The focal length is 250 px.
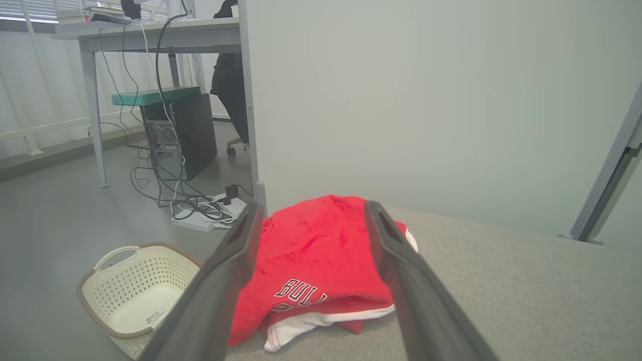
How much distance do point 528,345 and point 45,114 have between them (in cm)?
269.9

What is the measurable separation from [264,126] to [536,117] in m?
0.76

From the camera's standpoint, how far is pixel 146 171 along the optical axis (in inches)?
66.31

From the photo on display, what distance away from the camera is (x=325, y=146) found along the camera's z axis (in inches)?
32.23

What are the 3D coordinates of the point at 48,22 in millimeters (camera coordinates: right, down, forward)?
(-1853, -1086, 1619)

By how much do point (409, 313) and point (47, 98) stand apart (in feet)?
8.64

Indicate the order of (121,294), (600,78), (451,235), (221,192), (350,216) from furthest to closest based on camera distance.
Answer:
1. (221,192)
2. (121,294)
3. (600,78)
4. (451,235)
5. (350,216)

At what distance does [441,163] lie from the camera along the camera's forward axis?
2.382ft

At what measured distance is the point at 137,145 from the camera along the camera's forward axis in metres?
2.21

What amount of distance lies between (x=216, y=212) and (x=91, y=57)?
95.5cm

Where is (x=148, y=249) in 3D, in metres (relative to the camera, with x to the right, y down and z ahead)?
(-0.510, 0.204, 0.730)

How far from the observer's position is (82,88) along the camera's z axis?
194.2 centimetres

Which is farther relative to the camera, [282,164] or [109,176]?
[109,176]

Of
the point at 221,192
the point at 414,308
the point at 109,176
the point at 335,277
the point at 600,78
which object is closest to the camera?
the point at 414,308

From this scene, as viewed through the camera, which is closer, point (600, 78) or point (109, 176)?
point (600, 78)

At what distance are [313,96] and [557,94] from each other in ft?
1.99

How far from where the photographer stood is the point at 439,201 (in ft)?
2.51

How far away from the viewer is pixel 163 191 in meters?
1.40

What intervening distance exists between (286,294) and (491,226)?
1.401 ft

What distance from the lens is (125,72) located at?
223.5 cm

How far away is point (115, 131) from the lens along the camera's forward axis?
217.6 cm

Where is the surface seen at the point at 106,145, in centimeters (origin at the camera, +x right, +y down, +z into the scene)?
(-180.3, -29.9, 208.2)

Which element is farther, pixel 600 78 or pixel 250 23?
pixel 250 23
